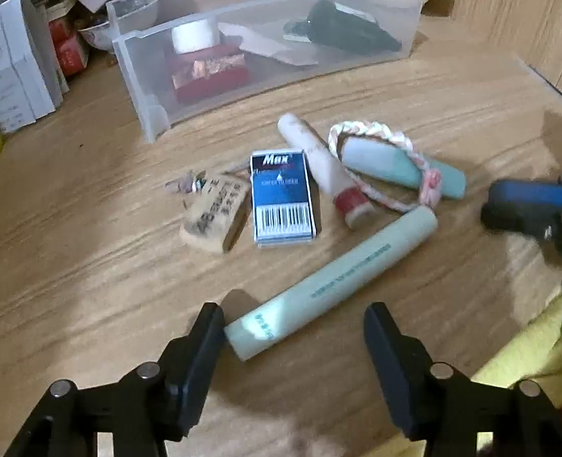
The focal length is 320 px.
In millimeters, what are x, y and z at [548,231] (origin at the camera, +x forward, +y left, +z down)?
(109, -126, 1)

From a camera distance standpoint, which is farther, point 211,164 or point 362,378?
point 211,164

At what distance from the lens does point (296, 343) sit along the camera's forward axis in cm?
12.2

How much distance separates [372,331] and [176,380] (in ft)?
0.222

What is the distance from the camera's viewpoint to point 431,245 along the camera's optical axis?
0.473 feet

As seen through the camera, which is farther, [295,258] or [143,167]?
[143,167]

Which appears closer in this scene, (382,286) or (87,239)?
(382,286)

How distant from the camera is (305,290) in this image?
0.118 metres

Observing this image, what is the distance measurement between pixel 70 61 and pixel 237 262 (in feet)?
1.013

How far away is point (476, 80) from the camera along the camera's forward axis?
244mm

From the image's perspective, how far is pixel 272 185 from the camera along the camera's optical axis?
0.496 feet

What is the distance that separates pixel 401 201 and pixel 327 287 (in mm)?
72

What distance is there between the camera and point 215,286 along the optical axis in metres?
0.138

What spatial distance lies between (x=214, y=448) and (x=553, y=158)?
30.0cm

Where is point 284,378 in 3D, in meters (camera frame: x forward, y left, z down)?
(0.114, -0.001, 0.059)

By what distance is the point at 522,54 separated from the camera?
0.285 metres

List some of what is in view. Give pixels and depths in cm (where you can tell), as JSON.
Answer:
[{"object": "long pale-green plastic tube", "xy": [330, 278], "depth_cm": 12.0}, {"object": "pink-and-white braided cord", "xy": [371, 130]}, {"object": "red cap", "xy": [350, 202], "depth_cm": 14.3}, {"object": "clear plastic bin", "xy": [141, 104]}, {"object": "stubby teal tube", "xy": [402, 166], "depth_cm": 15.7}]

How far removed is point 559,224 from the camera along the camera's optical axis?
10.5 centimetres
